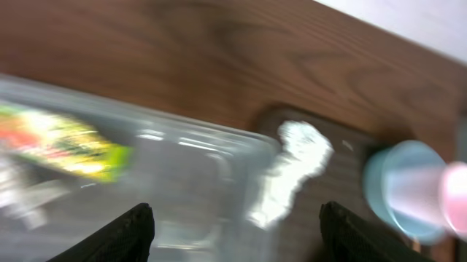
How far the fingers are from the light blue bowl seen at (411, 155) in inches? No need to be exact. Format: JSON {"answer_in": 13}
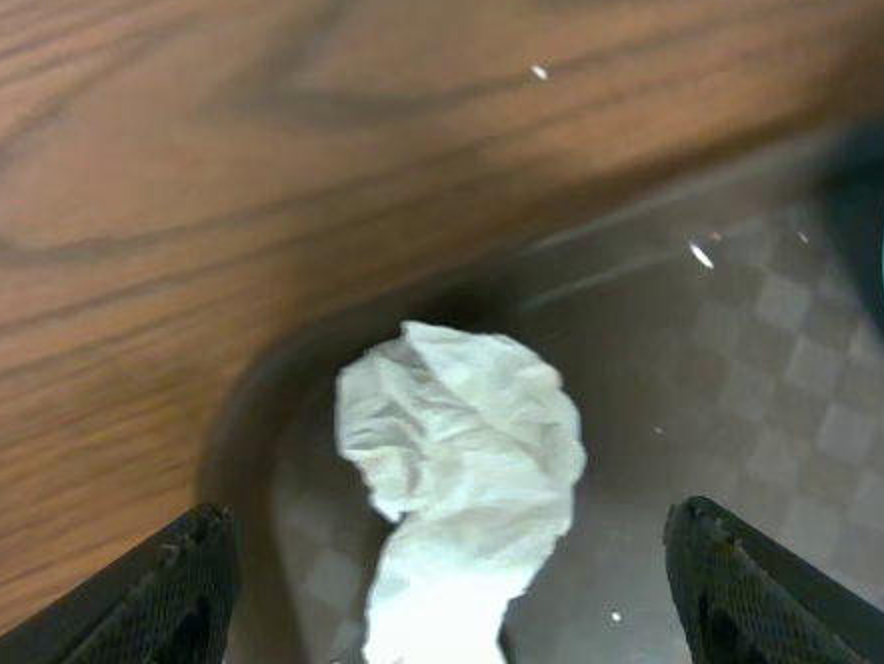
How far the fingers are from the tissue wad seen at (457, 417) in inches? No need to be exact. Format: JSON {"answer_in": 2}
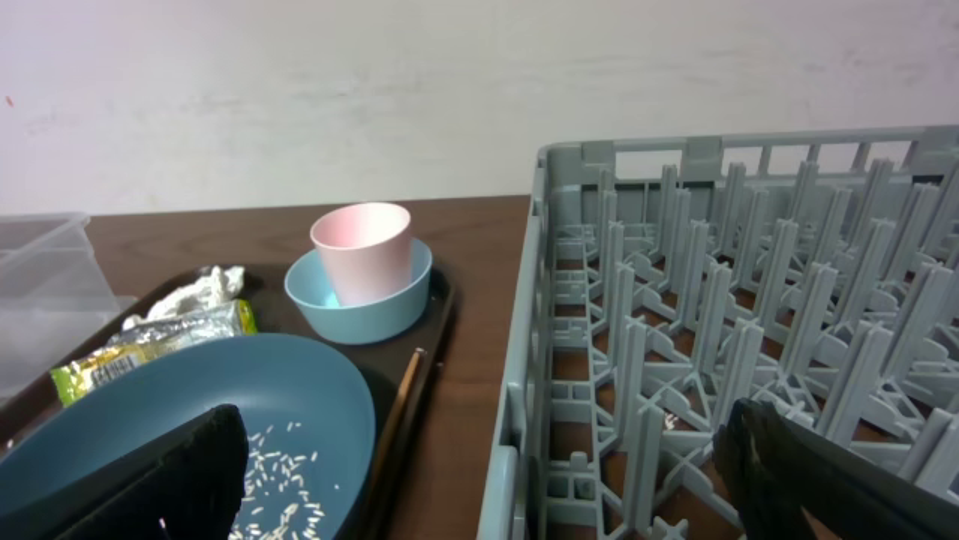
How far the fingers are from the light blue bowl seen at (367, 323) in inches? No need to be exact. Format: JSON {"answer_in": 11}
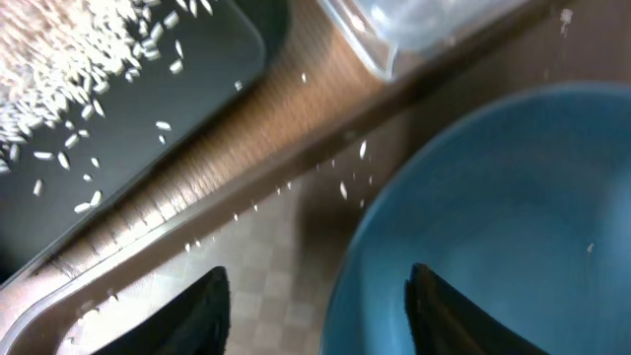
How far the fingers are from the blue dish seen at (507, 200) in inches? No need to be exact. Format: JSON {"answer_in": 5}
